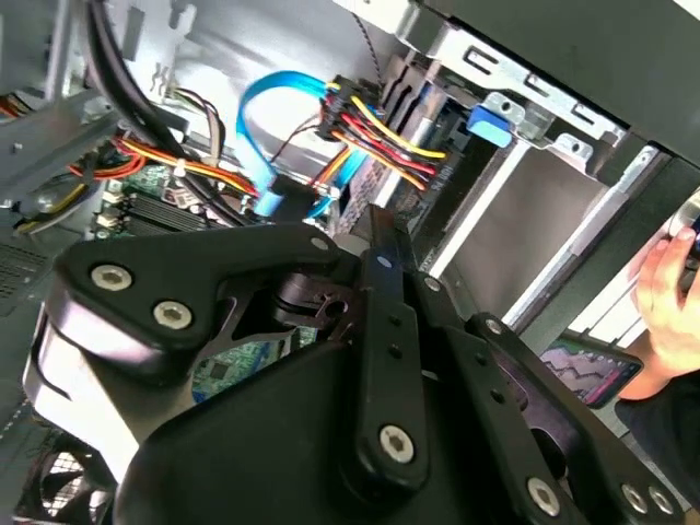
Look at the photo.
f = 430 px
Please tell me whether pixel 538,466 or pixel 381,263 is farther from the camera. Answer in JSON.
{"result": "pixel 381,263"}
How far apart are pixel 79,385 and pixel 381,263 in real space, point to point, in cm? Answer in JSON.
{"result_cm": 7.4}
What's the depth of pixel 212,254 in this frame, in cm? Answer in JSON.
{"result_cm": 8.9}
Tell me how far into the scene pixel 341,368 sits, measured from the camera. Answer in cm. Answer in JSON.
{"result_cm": 8.4}
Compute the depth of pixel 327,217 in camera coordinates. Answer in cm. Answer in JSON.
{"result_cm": 28.3}
